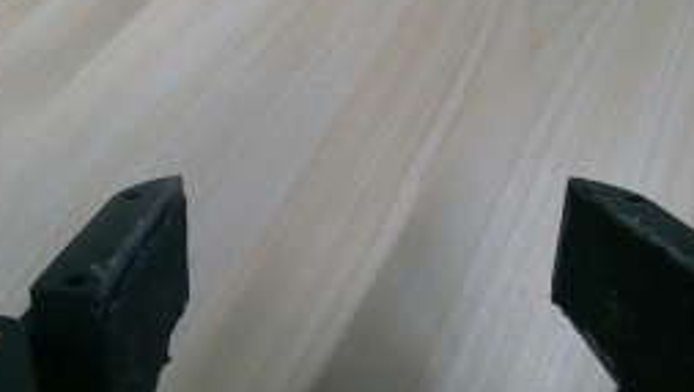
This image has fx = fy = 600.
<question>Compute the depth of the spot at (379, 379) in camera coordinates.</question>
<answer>Somewhere near 0.129 metres.</answer>
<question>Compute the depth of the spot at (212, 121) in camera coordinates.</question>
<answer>Somewhere near 0.146 metres.</answer>
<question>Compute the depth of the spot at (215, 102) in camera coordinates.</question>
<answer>Somewhere near 0.148 metres.</answer>
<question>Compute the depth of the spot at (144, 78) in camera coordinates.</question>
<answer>Somewhere near 0.148 metres.</answer>
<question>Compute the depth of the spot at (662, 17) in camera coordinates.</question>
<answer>Somewhere near 0.188 metres.</answer>
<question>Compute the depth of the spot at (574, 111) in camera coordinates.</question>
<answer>Somewhere near 0.168 metres.</answer>
